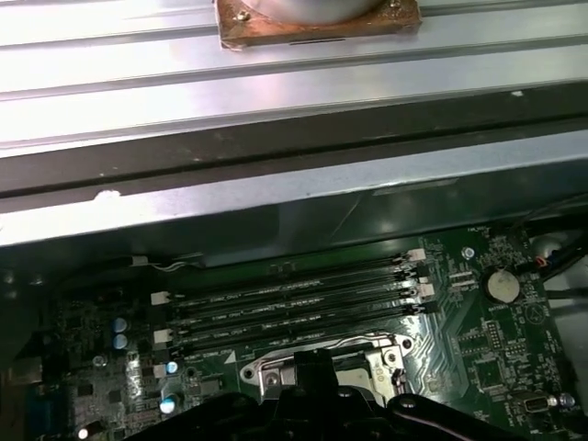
Operator: Of the two, the point at (x=332, y=172) and the point at (x=581, y=244), which one is farther back?
Robot: the point at (x=581, y=244)
Operator: Of the two, the point at (x=181, y=327) and the point at (x=423, y=136), which one is farther back?
Robot: the point at (x=181, y=327)
Operator: Of the two, the point at (x=365, y=185) and the point at (x=411, y=236), which one is farther back?
Robot: the point at (x=411, y=236)
